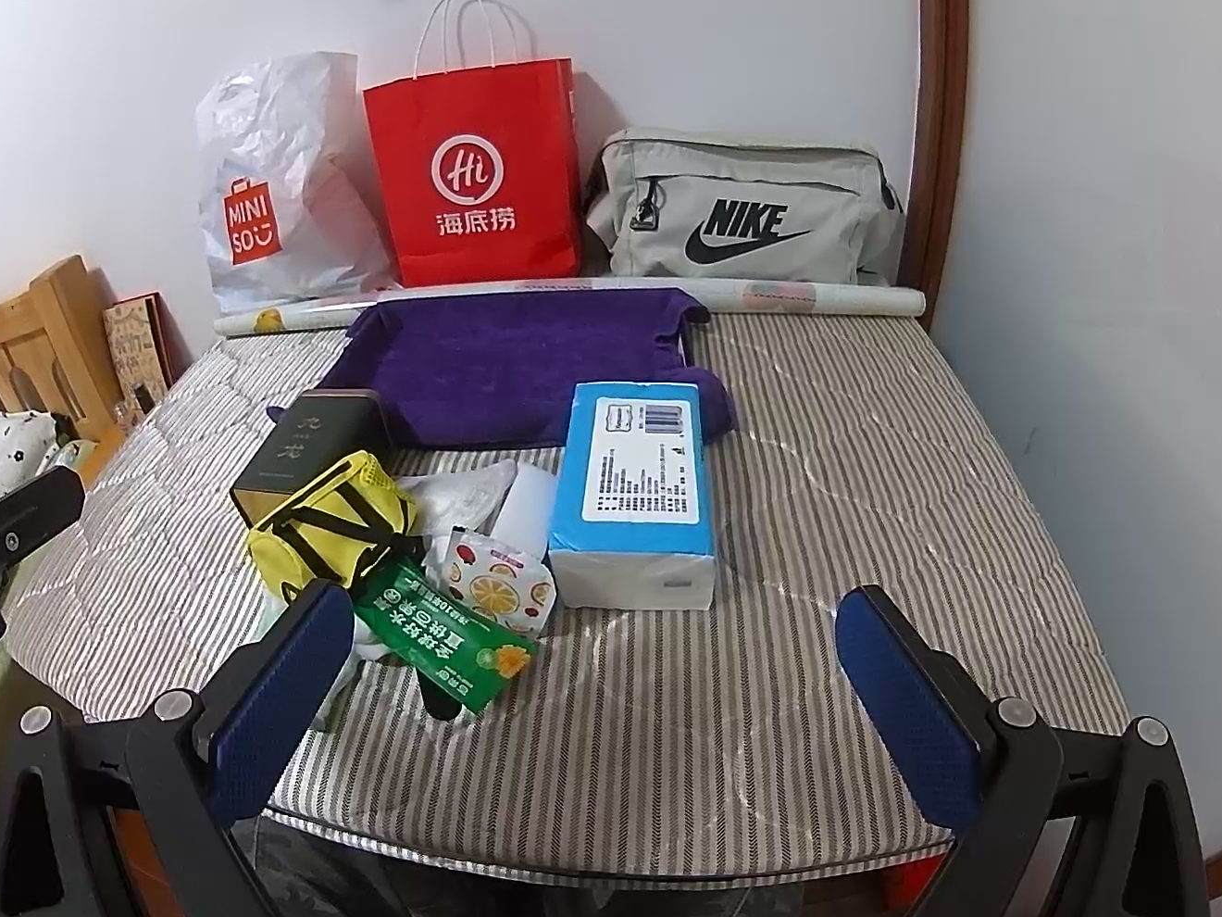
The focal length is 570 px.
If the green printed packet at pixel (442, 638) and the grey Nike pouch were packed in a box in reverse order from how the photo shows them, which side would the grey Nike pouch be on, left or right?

left

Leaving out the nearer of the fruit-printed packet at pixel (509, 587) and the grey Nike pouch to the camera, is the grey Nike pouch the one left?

yes

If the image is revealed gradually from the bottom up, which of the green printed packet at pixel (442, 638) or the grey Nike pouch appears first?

the green printed packet

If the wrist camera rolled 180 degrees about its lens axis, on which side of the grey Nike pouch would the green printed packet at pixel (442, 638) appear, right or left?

right

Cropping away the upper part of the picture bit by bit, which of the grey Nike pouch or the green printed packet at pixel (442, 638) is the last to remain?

the green printed packet

